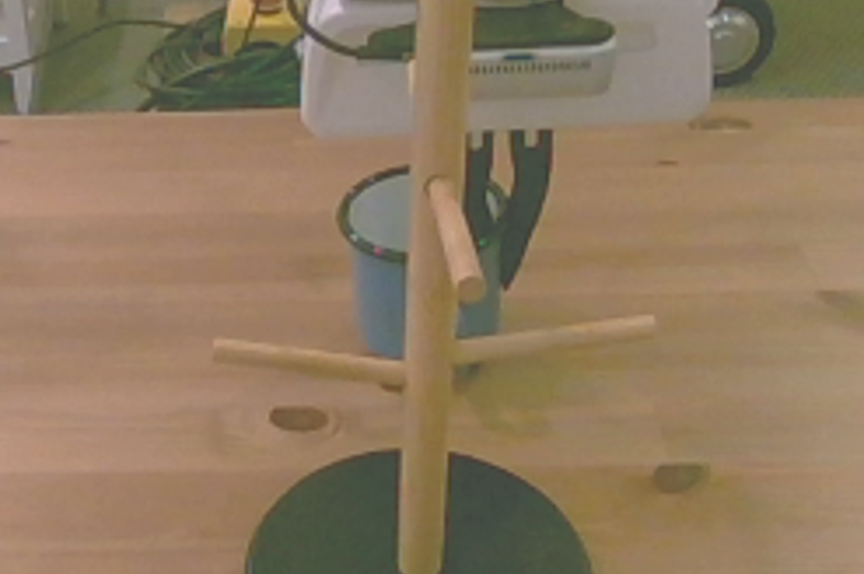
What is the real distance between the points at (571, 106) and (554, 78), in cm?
1.7
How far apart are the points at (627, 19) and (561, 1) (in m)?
0.03
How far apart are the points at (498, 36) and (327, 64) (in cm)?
8.2
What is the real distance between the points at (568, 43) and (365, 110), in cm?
10.1
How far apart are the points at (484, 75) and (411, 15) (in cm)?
5.1
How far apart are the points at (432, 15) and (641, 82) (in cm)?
10.8
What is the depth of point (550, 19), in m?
0.63
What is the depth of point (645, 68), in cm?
64.1
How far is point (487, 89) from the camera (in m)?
0.65
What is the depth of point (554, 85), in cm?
64.9
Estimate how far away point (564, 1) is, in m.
0.63
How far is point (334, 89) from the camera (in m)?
0.66
